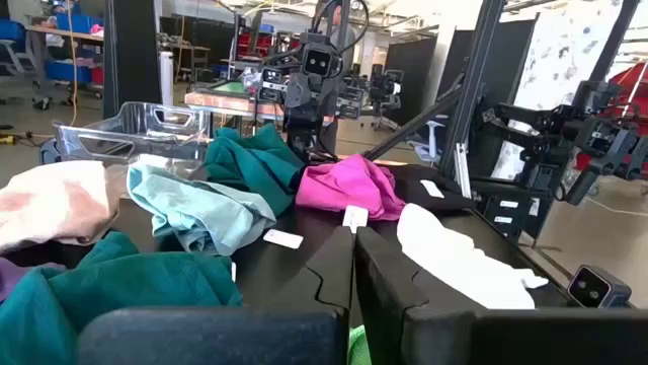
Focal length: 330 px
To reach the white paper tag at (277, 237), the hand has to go left.
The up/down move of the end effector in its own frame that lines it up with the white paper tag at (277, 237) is 168 mm down.
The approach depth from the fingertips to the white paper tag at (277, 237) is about 306 mm.
